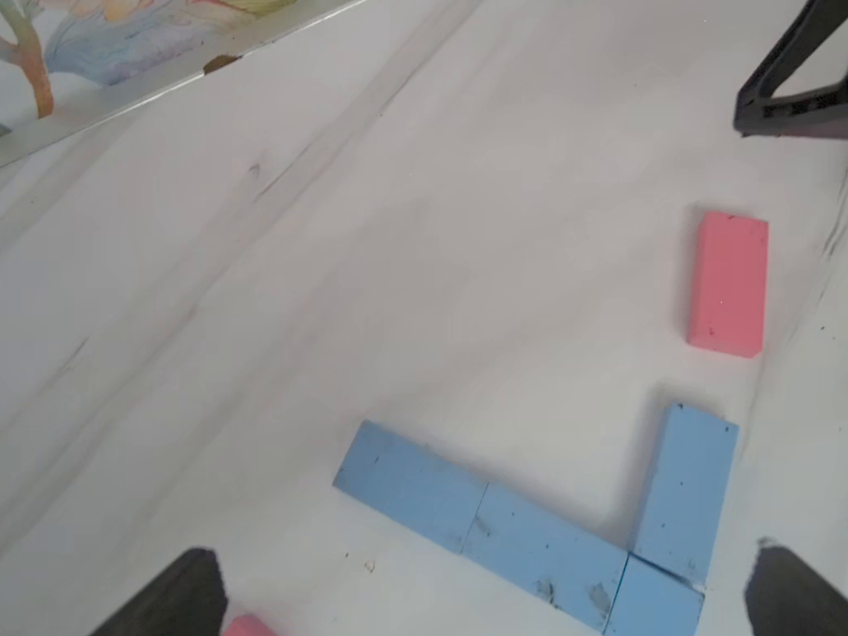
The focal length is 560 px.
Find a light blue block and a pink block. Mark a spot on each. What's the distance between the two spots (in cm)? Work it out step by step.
Light blue block: pixel (393, 475), depth ≈ 23.1 cm
Pink block: pixel (734, 238), depth ≈ 26.2 cm
Gap across the image ≈ 18.2 cm
Depth gap = 26.2 - 23.1 = 3.1 cm
Total distance = √(gap across the image² + depth gap²) = √(18.2² + 3.1²) = 18.5 cm
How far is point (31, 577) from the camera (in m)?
0.24
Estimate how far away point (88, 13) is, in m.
0.33
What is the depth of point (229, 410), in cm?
26.1
